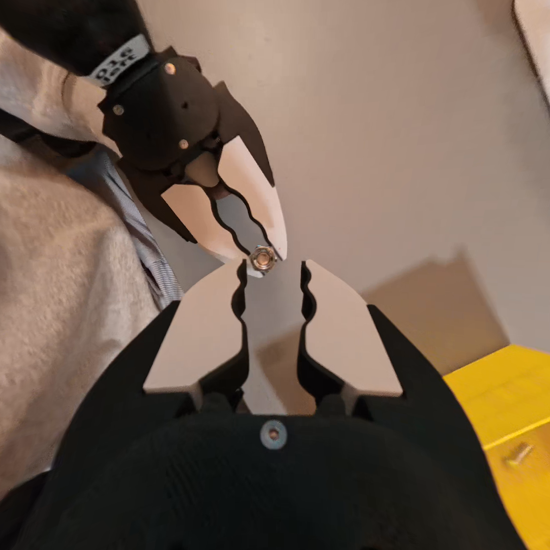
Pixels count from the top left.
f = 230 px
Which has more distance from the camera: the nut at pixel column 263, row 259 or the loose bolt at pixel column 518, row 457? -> Farther: the loose bolt
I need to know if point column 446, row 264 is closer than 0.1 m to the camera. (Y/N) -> N
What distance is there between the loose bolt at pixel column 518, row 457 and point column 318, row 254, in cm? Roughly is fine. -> Looks like 36 cm.
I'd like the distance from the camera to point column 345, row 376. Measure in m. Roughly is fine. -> 0.07 m, roughly.
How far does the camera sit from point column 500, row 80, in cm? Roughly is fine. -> Approximately 26 cm.
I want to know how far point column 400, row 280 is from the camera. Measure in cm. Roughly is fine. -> Close to 28 cm.
